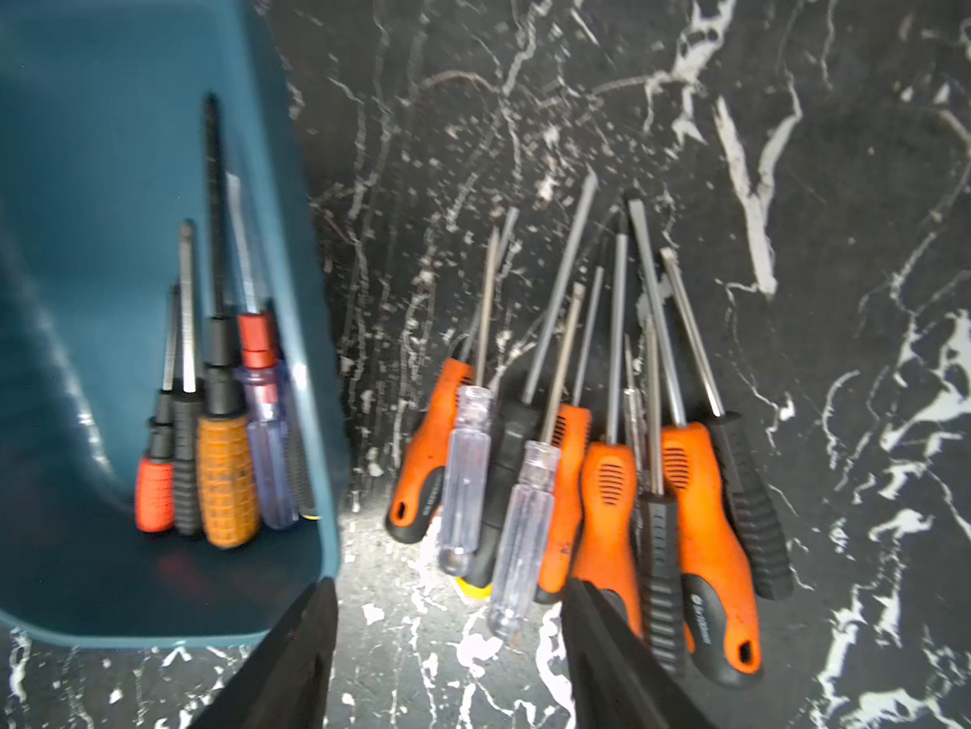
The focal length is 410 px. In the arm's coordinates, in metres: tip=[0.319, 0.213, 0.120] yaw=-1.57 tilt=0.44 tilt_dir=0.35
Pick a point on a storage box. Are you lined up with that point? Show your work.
Storage box: pixel (43, 252)
Where the gripper would land: (485, 485)
Error right in the picture ≈ -0.198 m
Error up in the picture ≈ 0.094 m
Picture right, in the arm's axes = (cos(yaw), sin(yaw)) = (cos(-1.57), sin(-1.57)) = (0.001, -1.000)
Picture up, in the arm's axes = (-sin(yaw), cos(yaw)) = (1.000, 0.001)
Move = error right · picture right + error up · picture up = -0.198 · (0.001, -1.000) + 0.094 · (1.000, 0.001) = (0.094, 0.198) m
Goal = tip + move = (0.319, 0.213) + (0.094, 0.198) = (0.413, 0.411) m
Distance to move = √(0.094² + 0.198²) = 0.219 m
Lined up (within 0.02 m)? 0.219 ≥ 0.02, so no
